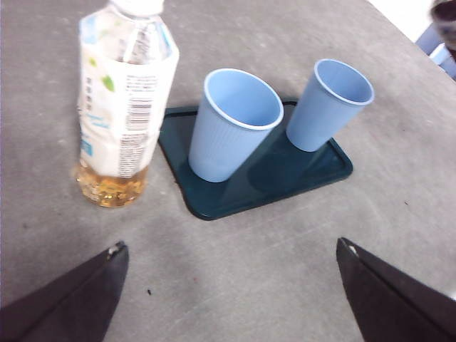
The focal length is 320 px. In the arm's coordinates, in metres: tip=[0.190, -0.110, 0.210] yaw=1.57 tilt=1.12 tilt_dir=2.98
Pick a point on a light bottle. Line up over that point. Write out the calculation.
Light bottle: pixel (124, 107)
Where the gripper would land: below the picture
Error right in the picture: about -0.064 m
Error up in the picture: about 0.120 m
Picture right, in the arm's axes = (cos(yaw), sin(yaw)) = (cos(1.57), sin(1.57)) = (0.001, 1.000)
Picture up, in the arm's axes = (-sin(yaw), cos(yaw)) = (-1.000, 0.001)
Move = error right * picture right + error up * picture up = -0.064 * (0.001, 1.000) + 0.120 * (-1.000, 0.001) = (-0.120, -0.064) m
New position = tip + move = (0.190, -0.110) + (-0.120, -0.064) = (0.070, -0.174) m
Length of the move = sqrt((-0.120)^2 + (-0.064)^2) = 0.136 m
Lined up before moving (within 0.02 m)? 0.136 >= 0.02, so no
